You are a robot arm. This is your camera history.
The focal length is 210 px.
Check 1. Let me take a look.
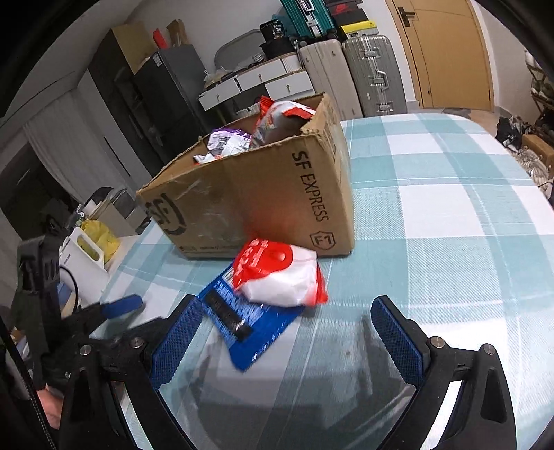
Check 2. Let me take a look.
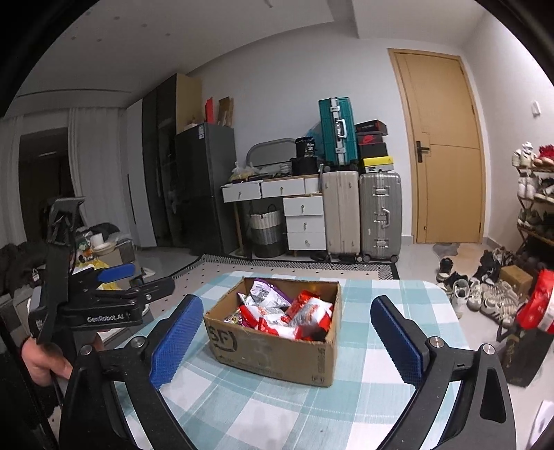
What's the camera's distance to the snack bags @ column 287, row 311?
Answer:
38.9 cm
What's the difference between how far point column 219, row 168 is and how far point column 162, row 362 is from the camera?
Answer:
218.2 cm
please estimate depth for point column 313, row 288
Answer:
42.0 cm
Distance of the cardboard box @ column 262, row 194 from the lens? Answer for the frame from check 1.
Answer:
15.0 cm
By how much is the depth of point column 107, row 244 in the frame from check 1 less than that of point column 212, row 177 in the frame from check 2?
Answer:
145.0 cm
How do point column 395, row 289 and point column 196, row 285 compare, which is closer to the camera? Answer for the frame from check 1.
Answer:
Point column 395, row 289
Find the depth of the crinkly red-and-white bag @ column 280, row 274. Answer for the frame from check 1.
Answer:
14.1 cm
